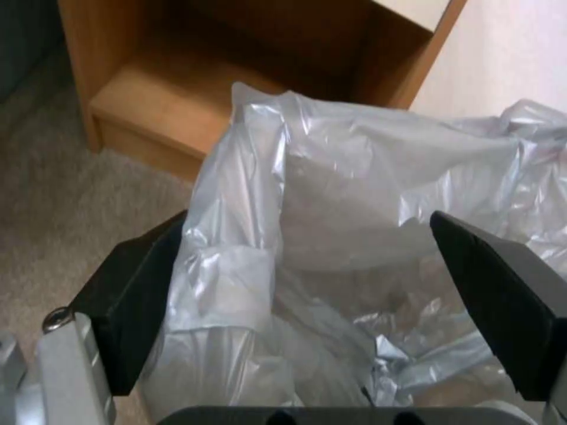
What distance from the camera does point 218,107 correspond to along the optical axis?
18.08 inches

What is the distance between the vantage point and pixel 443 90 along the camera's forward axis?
0.644 metres

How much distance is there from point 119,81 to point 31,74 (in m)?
0.170

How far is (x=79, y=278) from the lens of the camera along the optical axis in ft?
1.192

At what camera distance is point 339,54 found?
0.575 m

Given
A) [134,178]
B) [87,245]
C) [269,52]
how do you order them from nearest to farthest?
[87,245]
[134,178]
[269,52]

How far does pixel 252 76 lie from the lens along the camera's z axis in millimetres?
521

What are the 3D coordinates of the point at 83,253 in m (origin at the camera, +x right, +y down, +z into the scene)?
(-0.263, 0.042, 0.378)

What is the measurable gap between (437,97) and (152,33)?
1.969ft

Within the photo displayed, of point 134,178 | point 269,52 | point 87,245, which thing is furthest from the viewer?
point 269,52

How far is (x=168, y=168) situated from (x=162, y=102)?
0.247ft

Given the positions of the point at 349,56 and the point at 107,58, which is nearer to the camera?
the point at 107,58

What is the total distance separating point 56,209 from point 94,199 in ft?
0.147

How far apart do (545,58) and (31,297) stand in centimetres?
91.0

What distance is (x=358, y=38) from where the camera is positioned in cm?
55.2

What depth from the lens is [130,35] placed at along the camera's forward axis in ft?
1.466

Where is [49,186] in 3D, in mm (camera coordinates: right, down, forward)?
(-330, -26, 405)

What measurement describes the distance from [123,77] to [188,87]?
9.5cm

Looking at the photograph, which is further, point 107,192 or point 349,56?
point 349,56

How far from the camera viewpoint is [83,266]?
1.218 feet

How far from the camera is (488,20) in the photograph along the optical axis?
55.3 cm

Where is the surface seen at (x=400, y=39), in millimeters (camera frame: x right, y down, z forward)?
(145, -160, 356)

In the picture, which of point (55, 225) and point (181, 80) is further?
point (181, 80)
